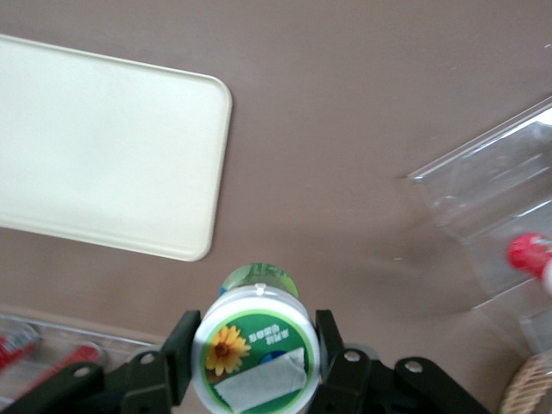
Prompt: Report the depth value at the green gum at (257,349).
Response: The depth is 136mm.

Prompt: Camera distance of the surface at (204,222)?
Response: The depth is 494mm.

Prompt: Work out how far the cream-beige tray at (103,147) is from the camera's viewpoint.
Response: Its depth is about 476mm.

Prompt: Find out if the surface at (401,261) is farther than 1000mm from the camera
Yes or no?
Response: No

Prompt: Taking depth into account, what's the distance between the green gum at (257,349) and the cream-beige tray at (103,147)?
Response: 443mm or so.

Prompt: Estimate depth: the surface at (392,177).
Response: The camera is 480mm from the surface at (392,177).

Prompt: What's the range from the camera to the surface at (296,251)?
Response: Around 505mm.

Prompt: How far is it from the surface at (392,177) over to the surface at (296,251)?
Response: I get 179mm.

